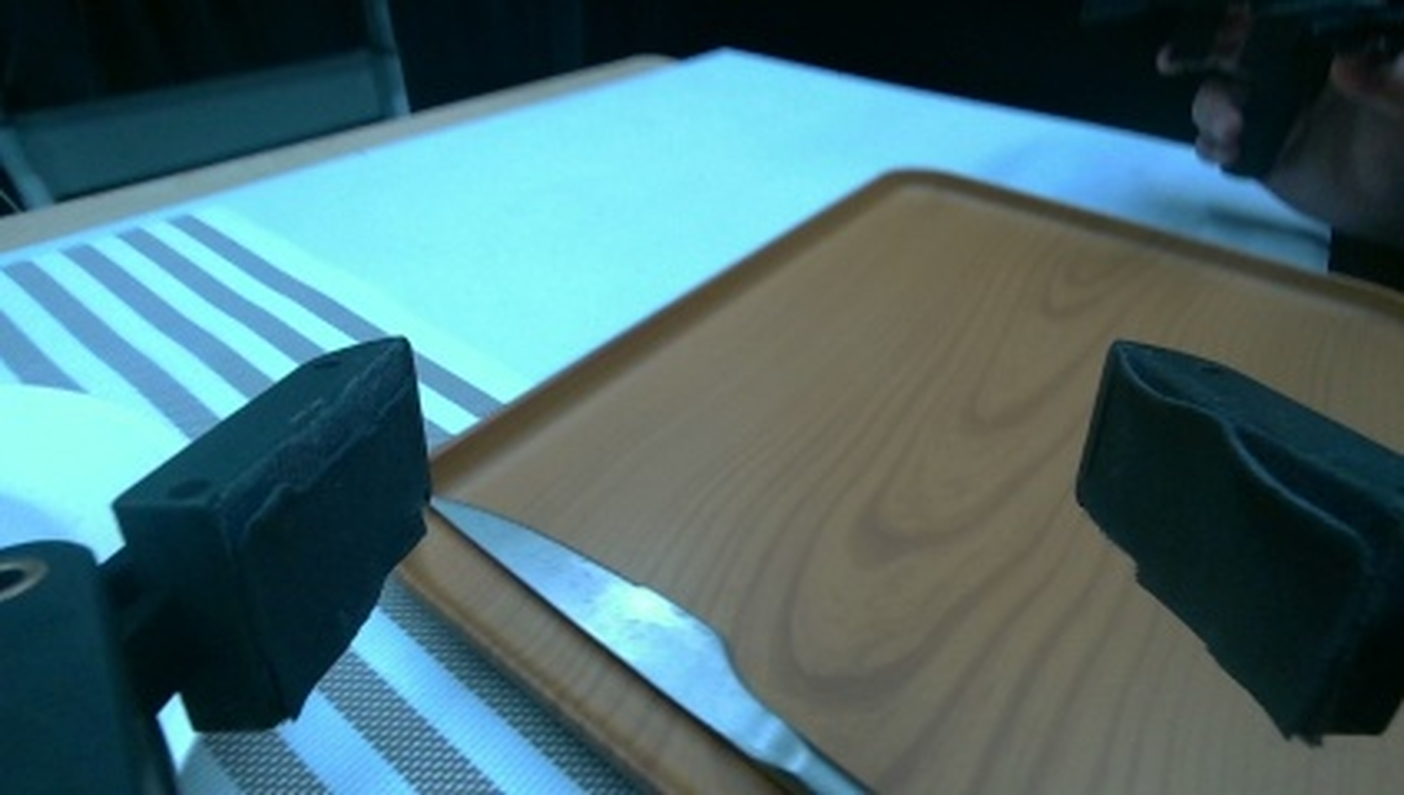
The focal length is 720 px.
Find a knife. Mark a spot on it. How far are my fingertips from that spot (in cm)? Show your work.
Where the fingertips would meet: pixel (734, 366), depth ≈ 10.8 cm
Knife: pixel (647, 631), depth ≈ 18.5 cm
Forward = object depth - fingertip depth = 18.5 - 10.8 = 7.7 cm
Right of the fingertips ≈ -1.9 cm
Down from the fingertips ≈ 6.5 cm
Straight-line distance = √(forward² + right² + down²) = √(7.7² + (-1.9)² + 6.5²) = 10.3 cm
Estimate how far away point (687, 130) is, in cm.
51.6
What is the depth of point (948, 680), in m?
0.18
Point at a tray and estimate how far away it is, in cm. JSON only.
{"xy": [802, 455], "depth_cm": 24.2}
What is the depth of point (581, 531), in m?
0.21
